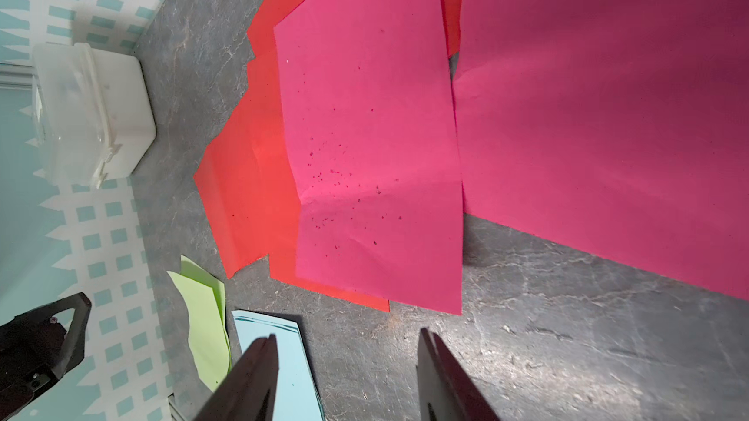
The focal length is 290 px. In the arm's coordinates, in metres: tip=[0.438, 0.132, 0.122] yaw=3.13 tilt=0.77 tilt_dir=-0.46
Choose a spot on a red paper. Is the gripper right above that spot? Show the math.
Red paper: pixel (362, 50)
Going straight down, the gripper lands at: (458, 268)
Error right in the picture: about -0.074 m
Error up in the picture: about 0.126 m
Picture right, in the arm's axes = (cos(yaw), sin(yaw)) = (cos(3.13), sin(3.13)) = (-1.000, 0.012)
Picture up, in the arm's axes = (-sin(yaw), cos(yaw)) = (-0.012, -1.000)
Move = error right * picture right + error up * picture up = -0.074 * (-1.000, 0.012) + 0.126 * (-0.012, -1.000) = (0.072, -0.127) m
New position = tip + move = (0.438, 0.132) + (0.072, -0.127) = (0.510, 0.005) m
Distance to move = sqrt(0.072^2 + (-0.127)^2) = 0.146 m
Lined up (within 0.02 m)? 0.146 >= 0.02, so no
